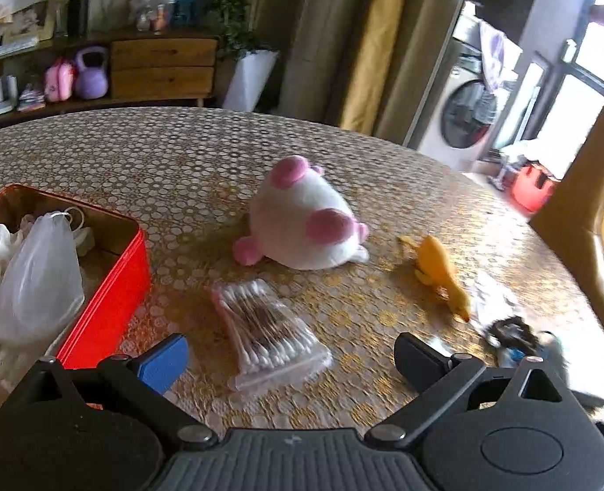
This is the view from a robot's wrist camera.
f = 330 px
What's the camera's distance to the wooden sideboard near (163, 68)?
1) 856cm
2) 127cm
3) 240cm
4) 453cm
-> 2) 127cm
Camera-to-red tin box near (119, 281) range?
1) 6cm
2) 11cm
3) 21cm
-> 3) 21cm
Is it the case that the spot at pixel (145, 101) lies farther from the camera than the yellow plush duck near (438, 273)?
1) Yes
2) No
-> 1) Yes
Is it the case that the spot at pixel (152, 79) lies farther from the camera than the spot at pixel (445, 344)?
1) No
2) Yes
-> 2) Yes
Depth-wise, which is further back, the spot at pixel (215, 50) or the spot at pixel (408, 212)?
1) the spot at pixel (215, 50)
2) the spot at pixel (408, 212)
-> 1) the spot at pixel (215, 50)
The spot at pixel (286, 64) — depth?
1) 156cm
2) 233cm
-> 1) 156cm
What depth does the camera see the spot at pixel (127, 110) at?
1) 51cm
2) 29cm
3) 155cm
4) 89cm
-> 1) 51cm
